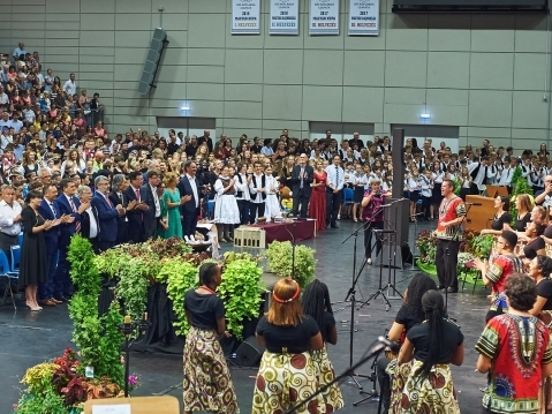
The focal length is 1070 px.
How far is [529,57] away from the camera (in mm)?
29936

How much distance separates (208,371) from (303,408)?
44.9 inches

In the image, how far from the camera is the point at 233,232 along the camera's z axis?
816 inches

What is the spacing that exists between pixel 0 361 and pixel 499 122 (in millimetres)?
21785

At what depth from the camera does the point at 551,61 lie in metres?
29.8

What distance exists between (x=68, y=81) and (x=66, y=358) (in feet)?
80.1

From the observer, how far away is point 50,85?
1212 inches

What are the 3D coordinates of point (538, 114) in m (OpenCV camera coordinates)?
(7.32, -2.57, 30.17)

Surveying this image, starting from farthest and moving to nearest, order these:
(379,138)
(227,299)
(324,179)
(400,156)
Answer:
(379,138) → (324,179) → (400,156) → (227,299)

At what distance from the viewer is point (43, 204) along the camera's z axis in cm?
1410

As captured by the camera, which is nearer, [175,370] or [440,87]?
[175,370]

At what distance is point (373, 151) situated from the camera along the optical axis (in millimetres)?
27240

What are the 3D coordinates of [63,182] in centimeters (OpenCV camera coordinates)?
(-295, -34, 1477)

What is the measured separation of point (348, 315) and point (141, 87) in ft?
66.5

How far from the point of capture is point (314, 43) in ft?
103

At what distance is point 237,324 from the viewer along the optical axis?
10888 millimetres

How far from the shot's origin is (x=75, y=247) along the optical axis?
10005 mm

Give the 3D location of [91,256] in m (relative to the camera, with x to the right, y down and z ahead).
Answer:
(-1.72, 0.46, 9.91)

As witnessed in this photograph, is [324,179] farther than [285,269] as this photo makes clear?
Yes

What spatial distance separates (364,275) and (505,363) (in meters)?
10.1

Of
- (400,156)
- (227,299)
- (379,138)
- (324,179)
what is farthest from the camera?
(379,138)

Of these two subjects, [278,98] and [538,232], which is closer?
[538,232]

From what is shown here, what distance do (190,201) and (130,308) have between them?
7.39 metres
